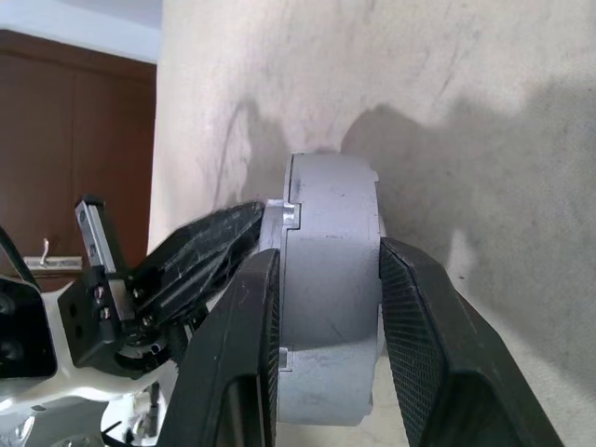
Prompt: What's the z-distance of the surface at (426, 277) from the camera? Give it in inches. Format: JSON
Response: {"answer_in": 2.9}

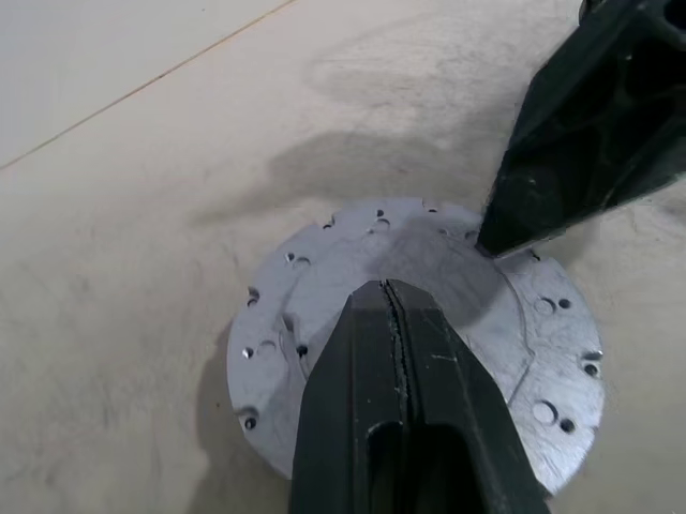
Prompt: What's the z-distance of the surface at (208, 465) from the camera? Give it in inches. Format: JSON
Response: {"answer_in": 4.8}

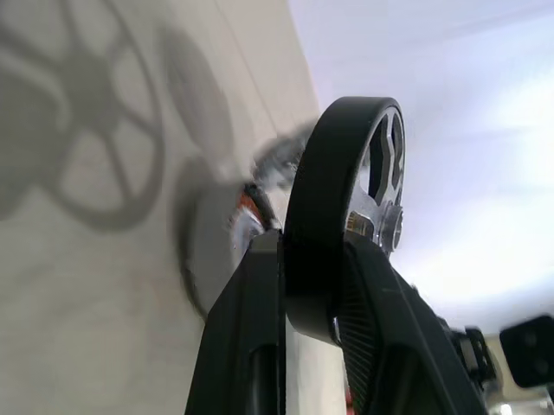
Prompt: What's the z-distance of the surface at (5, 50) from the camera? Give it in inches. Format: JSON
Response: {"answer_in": 4.1}

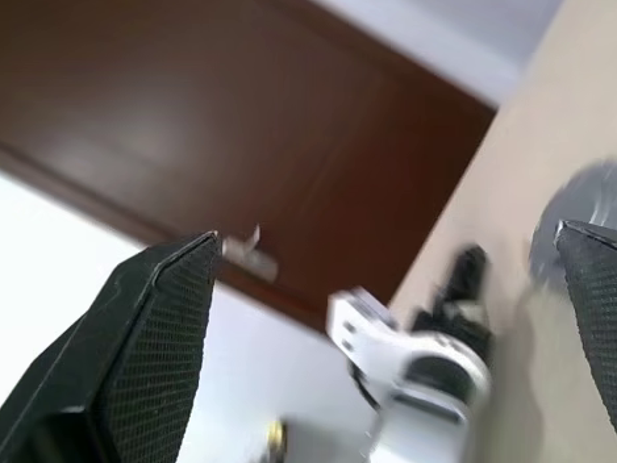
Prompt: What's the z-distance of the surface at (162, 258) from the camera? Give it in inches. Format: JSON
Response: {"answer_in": 3.2}

